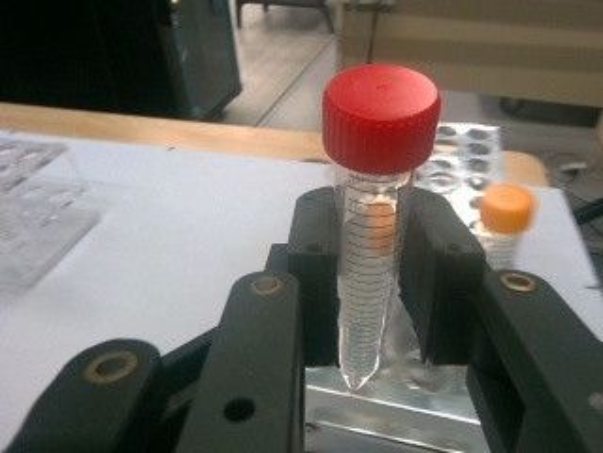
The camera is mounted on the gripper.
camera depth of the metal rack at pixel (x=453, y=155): 28.2 cm.
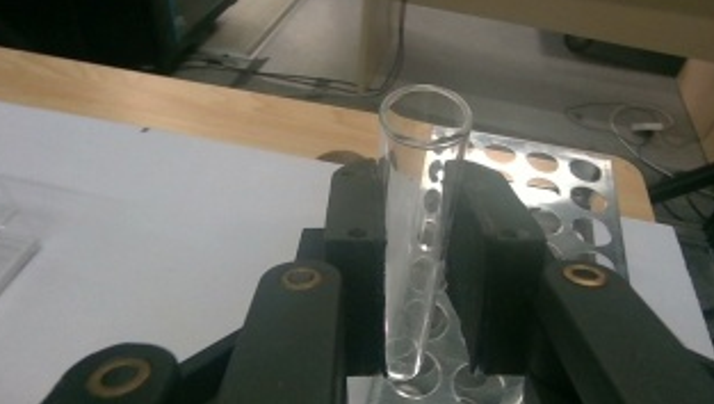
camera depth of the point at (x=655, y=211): 138.4 cm.
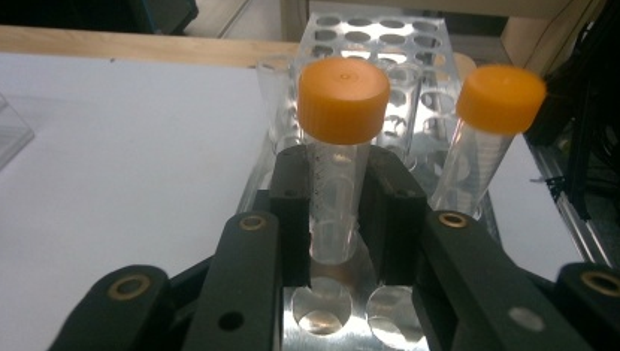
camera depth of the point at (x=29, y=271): 18.8 cm.
